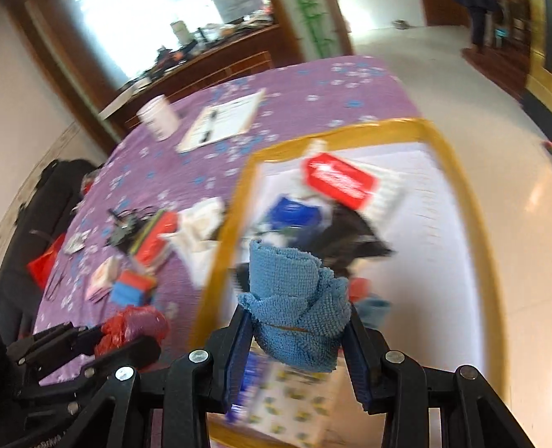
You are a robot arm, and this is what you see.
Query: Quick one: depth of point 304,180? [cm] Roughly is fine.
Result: 26 centimeters
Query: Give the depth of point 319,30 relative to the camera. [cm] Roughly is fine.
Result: 103 centimeters
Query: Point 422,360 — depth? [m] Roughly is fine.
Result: 0.14 meters
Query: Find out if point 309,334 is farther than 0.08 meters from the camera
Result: yes
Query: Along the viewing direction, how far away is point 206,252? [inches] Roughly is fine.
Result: 10 inches
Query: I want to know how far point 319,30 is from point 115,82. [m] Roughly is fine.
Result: 1.37 meters
